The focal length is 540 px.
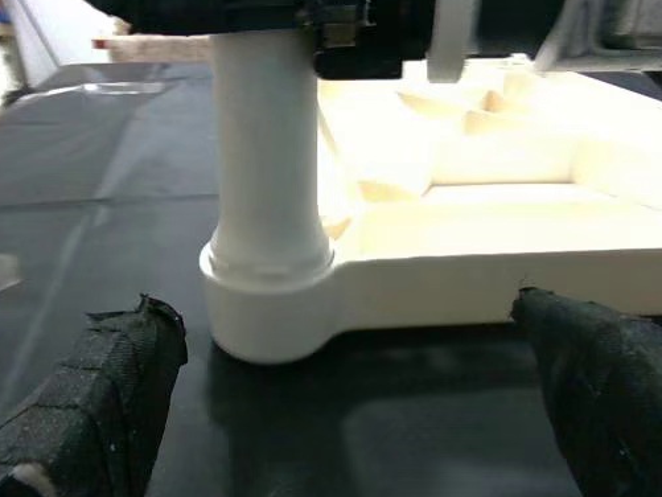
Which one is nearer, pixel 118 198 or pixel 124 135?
pixel 118 198

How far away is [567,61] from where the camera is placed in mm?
161

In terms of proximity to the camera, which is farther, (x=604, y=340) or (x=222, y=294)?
(x=222, y=294)

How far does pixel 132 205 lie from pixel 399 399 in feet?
0.770

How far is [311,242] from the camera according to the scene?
0.631 feet

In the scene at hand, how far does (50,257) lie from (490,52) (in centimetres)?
24.2

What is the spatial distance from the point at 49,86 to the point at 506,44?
0.672m

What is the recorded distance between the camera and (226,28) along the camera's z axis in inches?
5.96

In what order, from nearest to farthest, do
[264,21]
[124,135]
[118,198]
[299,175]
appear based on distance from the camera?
[264,21], [299,175], [118,198], [124,135]

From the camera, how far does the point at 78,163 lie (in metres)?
0.420

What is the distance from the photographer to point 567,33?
15.5cm

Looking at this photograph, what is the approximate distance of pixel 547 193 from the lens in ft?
1.224

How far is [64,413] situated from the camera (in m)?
0.063

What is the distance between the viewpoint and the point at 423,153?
37.7 centimetres

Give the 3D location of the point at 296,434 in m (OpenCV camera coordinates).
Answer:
(-0.012, 0.063, 0.178)

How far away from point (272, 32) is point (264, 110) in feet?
0.075

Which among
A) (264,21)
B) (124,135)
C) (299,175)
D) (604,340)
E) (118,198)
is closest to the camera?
(604,340)

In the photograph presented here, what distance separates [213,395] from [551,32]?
0.161 meters

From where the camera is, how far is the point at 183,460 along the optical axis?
166 millimetres

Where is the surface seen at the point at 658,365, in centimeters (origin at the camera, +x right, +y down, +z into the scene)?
(4.3, 1.5, 7.0)

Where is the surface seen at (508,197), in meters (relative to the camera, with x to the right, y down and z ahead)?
(0.119, -0.034, 0.366)

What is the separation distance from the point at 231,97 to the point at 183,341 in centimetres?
9.2

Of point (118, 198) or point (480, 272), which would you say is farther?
point (118, 198)
